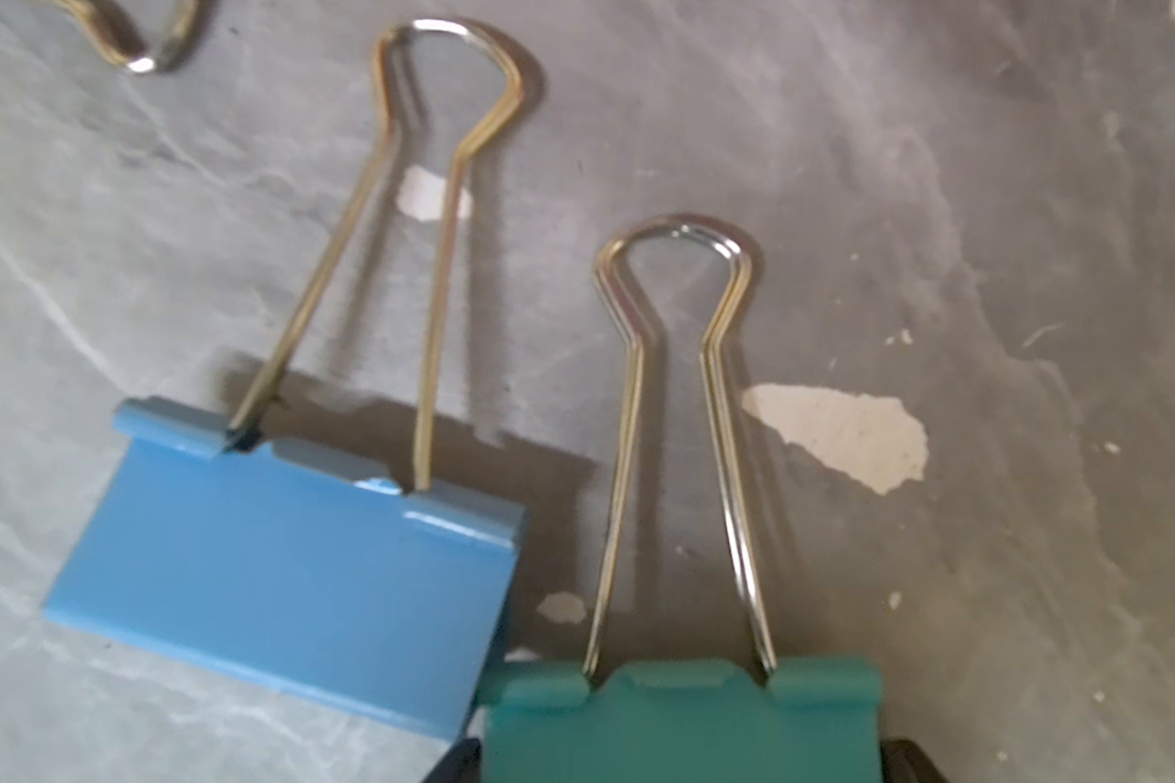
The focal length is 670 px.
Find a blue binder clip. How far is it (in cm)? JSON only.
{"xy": [257, 557], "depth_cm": 7.9}
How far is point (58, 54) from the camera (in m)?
0.089
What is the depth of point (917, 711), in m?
0.096
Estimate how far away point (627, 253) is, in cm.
9.0
